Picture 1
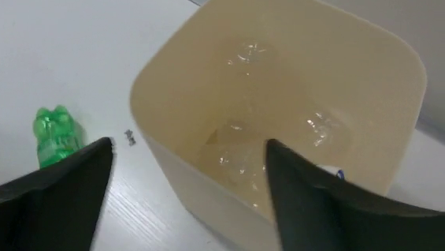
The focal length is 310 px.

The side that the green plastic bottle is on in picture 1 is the left.
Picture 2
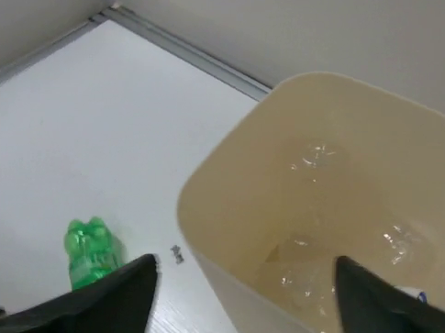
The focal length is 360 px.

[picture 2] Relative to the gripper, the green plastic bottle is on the left.
